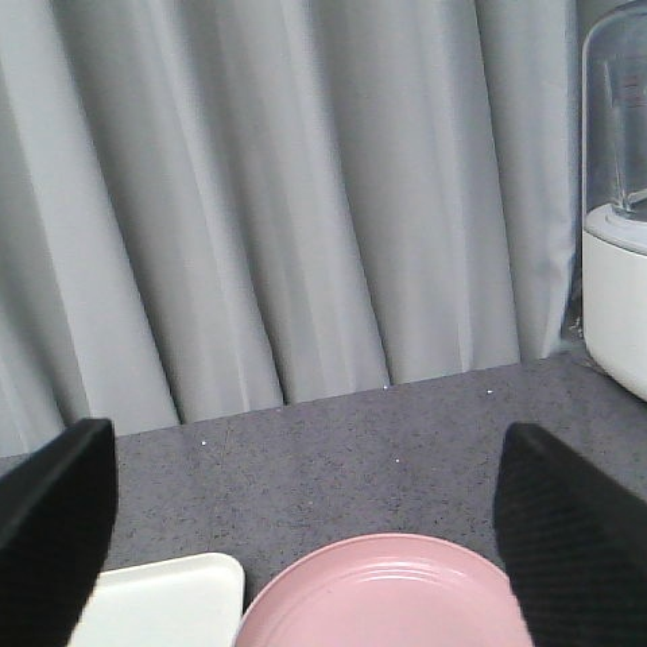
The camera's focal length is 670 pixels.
**Question:** What left-right shift would put the TCP in line with the pink plate at 371,589? Measure in m.
**Answer:** Should be 0.045 m to the right.

**Question:** how far is the pink plate at 371,589 in front of gripper along the direction its pointing
Measure in m.
**Answer:** Close to 0.278 m.

**Question:** on the wrist cam picture how far up or down is the pink plate at 371,589 from where the fingers aim
Measure in m.
**Answer:** The pink plate at 371,589 is 0.299 m down.

